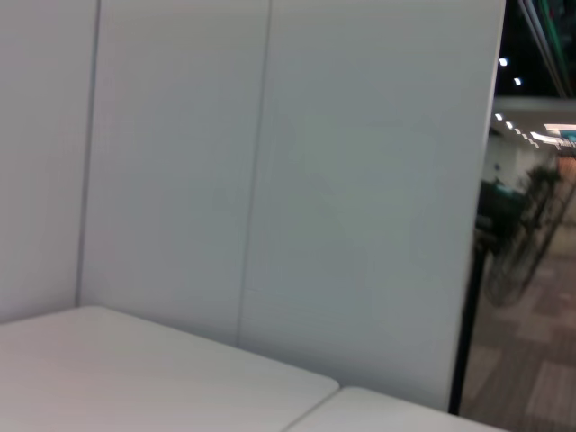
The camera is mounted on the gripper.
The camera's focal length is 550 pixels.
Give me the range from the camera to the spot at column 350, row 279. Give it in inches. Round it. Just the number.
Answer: 37
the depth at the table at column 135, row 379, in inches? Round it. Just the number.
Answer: 33
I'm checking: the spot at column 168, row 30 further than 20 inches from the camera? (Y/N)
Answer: Y
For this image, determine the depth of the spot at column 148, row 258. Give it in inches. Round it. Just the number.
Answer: 44
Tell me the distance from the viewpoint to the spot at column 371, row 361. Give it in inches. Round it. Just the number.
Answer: 36
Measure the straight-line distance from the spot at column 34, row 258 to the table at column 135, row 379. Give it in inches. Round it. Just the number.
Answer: 16
